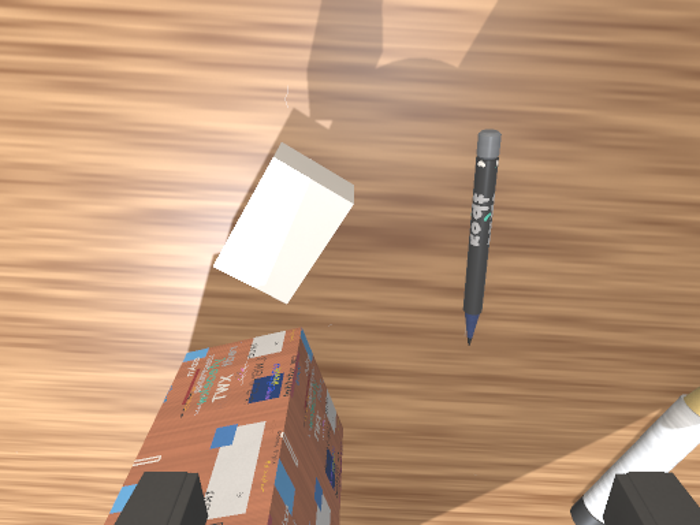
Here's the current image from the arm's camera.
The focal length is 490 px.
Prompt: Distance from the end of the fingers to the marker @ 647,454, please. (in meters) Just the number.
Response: 0.181

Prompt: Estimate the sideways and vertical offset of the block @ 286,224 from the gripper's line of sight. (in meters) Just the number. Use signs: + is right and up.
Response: -0.035, 0.029

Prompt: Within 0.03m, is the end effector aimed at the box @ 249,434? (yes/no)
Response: no

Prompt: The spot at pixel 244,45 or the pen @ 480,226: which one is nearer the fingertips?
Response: pen @ 480,226

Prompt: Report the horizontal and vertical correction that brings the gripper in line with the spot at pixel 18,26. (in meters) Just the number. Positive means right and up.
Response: -0.120, 0.090

